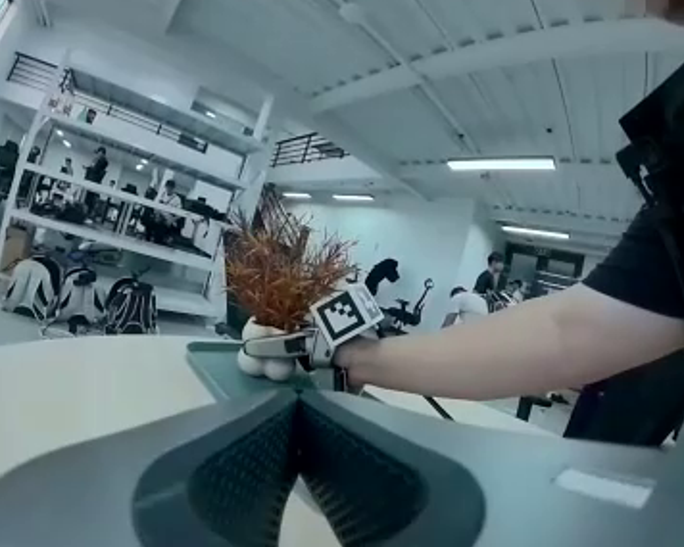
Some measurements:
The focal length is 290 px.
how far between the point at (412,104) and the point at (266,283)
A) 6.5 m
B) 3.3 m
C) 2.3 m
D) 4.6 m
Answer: B)
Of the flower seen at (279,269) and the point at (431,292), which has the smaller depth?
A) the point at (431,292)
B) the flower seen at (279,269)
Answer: B)
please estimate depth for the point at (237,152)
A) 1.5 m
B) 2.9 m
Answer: B)
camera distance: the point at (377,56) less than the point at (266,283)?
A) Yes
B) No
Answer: B)
